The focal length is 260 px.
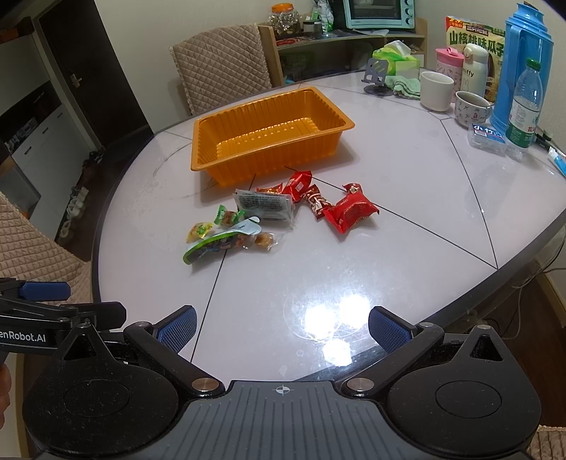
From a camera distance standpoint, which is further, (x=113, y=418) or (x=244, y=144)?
(x=244, y=144)

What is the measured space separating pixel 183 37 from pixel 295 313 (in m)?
1.51

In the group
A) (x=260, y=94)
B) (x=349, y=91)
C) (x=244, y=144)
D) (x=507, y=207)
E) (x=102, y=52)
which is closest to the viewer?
(x=507, y=207)

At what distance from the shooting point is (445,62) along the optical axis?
46.1 cm

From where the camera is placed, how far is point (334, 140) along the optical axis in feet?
1.39

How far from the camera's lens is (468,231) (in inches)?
12.33

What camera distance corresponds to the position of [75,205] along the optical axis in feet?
6.14

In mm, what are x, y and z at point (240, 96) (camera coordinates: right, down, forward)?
(-218, -761, 1196)

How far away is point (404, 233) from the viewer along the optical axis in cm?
33.3

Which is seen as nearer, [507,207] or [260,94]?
[507,207]

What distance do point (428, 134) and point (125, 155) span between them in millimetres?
2818

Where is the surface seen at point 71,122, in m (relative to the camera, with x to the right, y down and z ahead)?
(-2.399, -1.385, 2.038)

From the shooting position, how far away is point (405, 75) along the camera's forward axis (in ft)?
1.99

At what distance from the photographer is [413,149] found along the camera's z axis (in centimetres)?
43.4

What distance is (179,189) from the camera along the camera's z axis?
48.3 centimetres

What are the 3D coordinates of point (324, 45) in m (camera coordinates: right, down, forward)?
(0.253, -1.224, 1.275)

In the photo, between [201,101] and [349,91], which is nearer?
[349,91]

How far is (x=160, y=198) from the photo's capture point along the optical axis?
1.570 feet

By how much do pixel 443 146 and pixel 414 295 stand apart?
0.34m

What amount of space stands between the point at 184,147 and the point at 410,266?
0.56 m

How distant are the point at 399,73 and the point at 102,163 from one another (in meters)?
3.00

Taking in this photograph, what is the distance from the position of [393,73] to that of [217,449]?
0.86 meters

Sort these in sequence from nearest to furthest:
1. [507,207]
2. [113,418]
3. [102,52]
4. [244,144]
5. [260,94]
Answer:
[113,418]
[507,207]
[244,144]
[260,94]
[102,52]
